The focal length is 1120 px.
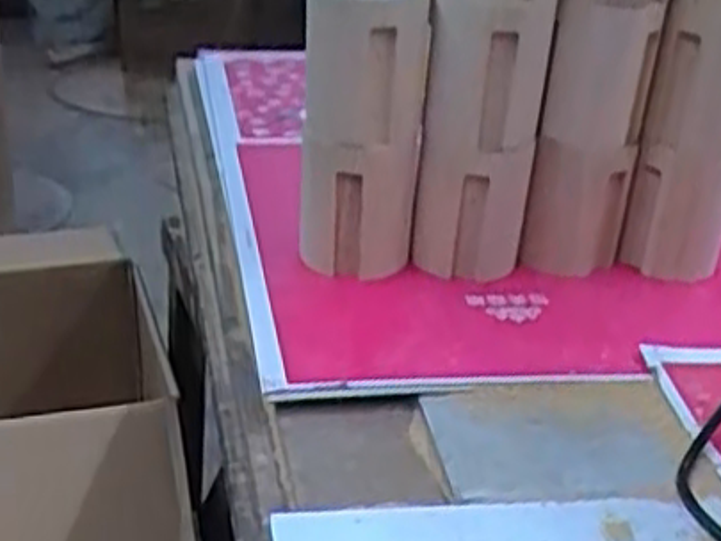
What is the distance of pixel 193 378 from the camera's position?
1.138 meters

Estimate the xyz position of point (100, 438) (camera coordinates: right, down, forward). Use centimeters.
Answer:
(-19.8, 12.8, 84.4)

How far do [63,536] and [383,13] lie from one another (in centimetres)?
45.5

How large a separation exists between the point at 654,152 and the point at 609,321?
0.467 feet

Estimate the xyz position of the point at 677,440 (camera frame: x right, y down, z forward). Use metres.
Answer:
(0.186, 0.100, 0.653)

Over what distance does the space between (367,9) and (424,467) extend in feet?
1.026

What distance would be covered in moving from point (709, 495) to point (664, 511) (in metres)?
0.032

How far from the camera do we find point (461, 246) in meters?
0.818

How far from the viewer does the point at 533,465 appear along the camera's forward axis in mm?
631

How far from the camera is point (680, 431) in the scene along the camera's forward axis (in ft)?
2.170

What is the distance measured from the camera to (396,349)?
730mm

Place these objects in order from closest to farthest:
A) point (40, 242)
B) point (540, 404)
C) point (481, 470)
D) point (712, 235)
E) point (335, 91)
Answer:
point (481, 470) → point (540, 404) → point (335, 91) → point (712, 235) → point (40, 242)

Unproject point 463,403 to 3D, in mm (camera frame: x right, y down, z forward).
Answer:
(63, 81, 683)

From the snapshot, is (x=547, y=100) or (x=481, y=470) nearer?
(x=481, y=470)

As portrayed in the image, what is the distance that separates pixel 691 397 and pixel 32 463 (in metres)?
0.482

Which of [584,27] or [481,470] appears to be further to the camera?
[584,27]

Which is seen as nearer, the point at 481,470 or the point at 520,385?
the point at 481,470

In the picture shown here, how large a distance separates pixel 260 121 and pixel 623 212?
49.4 centimetres

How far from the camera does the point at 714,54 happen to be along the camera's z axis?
2.583 ft

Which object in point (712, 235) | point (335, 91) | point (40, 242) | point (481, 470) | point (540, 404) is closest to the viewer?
point (481, 470)

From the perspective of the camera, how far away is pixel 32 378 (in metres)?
1.215

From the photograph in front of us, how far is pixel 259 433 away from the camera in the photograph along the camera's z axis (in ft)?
2.170

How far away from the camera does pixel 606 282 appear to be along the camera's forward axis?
854 mm
